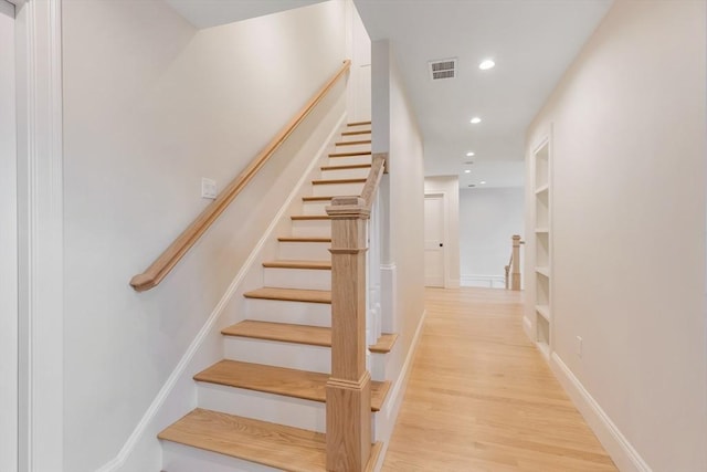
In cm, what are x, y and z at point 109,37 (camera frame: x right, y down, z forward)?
(-98, -80, 130)

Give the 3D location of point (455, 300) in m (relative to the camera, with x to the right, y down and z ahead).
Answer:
(1.72, 1.08, 5.43)

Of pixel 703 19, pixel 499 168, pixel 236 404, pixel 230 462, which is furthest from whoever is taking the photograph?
pixel 499 168

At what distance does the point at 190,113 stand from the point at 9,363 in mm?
1277

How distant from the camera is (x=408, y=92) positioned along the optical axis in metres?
2.70

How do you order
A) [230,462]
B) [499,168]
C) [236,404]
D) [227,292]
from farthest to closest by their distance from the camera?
[499,168], [227,292], [236,404], [230,462]

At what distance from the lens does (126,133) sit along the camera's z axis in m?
1.37

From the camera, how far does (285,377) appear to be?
1722 millimetres

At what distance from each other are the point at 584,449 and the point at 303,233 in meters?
2.29

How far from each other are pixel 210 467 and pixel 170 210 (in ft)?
3.90

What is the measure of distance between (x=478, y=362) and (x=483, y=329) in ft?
3.34

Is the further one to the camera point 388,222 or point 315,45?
point 315,45

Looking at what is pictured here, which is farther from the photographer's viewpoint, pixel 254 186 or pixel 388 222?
pixel 254 186

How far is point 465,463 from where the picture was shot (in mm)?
1609

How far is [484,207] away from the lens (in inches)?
363

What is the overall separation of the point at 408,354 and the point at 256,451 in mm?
1439

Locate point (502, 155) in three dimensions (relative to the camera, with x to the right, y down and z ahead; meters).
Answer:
(2.26, -1.23, 4.92)

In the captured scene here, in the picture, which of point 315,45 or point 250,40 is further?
point 315,45

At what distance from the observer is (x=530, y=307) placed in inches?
136

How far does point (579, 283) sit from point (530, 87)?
159cm

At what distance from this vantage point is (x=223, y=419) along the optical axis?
162 cm

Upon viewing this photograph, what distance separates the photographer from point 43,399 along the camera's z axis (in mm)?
1093

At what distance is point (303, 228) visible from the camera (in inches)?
110
